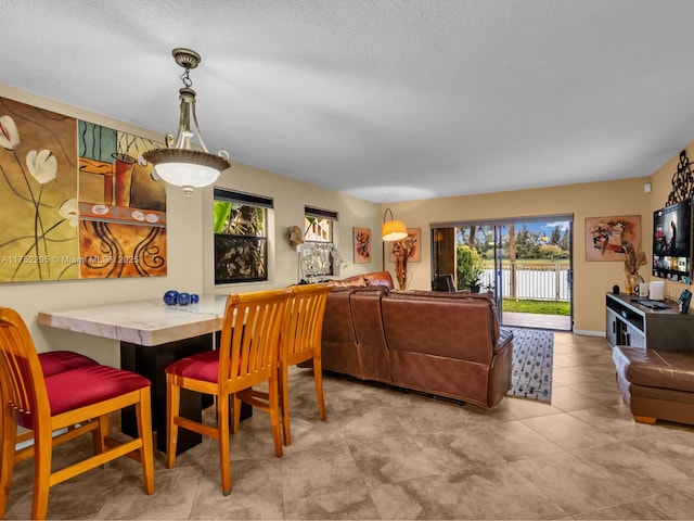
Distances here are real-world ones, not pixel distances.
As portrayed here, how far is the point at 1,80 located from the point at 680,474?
4687 mm

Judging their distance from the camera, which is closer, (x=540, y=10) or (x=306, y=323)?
(x=540, y=10)

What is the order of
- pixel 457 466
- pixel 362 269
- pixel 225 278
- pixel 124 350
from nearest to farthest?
1. pixel 457 466
2. pixel 124 350
3. pixel 225 278
4. pixel 362 269

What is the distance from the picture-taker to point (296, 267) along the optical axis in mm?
4969

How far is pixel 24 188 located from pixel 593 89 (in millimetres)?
3954

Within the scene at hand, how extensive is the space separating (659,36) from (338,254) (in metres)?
4.52

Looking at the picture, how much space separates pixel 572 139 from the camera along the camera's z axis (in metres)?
3.42

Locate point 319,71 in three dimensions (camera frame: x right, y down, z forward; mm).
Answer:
(-174, -1188, 2180)

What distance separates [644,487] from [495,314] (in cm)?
122

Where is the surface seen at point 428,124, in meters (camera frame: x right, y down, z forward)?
(0.72, -1.20, 3.06)

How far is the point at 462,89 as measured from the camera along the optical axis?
2430mm

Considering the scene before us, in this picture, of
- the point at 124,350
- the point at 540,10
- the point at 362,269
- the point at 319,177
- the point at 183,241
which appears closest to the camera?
the point at 540,10

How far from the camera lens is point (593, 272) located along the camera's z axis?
5.39 m

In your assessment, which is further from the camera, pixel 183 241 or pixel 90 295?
pixel 183 241

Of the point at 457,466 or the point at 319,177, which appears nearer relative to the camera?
the point at 457,466

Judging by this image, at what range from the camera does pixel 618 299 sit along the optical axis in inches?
169

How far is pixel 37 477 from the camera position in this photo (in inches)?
56.1

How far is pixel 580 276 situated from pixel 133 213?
608 centimetres

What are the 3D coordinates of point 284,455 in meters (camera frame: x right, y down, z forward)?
(-0.38, 1.19, 2.12)

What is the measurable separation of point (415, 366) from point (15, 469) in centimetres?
269

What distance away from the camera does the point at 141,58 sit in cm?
202

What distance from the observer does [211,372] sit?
1844 millimetres

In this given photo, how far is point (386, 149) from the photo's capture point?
3.74 m
